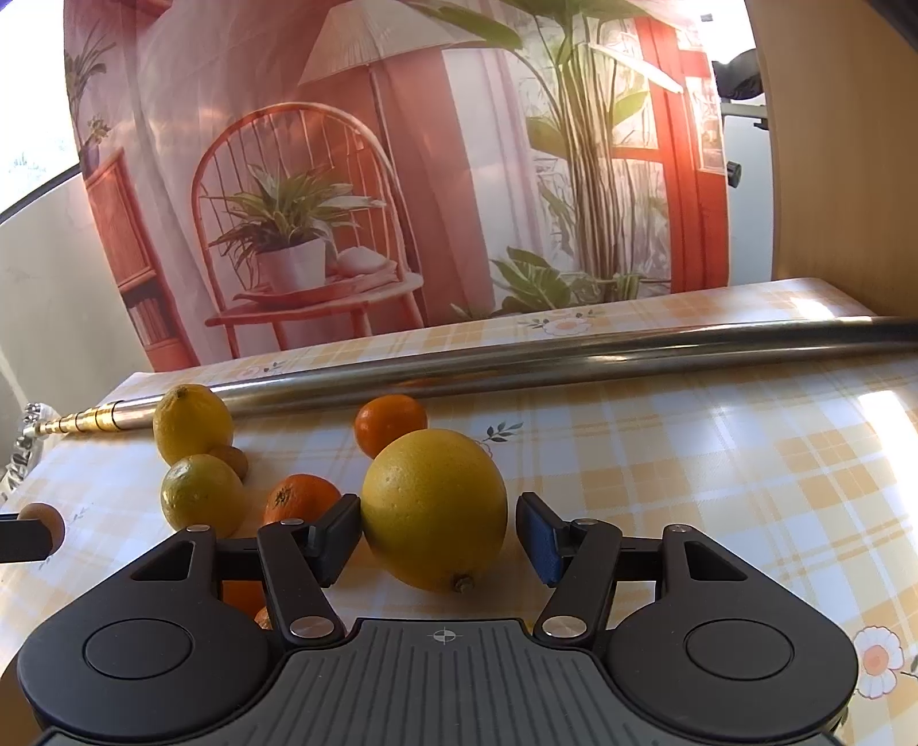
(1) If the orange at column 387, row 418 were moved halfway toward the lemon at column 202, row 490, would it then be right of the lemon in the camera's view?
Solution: yes
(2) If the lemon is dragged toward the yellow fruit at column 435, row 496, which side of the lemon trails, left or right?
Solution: left
